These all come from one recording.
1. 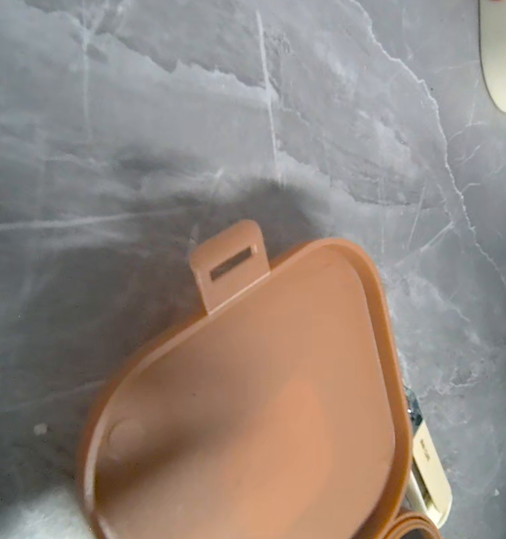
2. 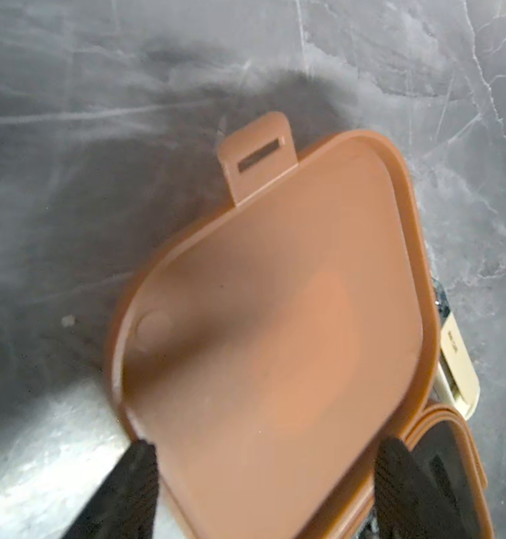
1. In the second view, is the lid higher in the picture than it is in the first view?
yes
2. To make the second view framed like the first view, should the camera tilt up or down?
up
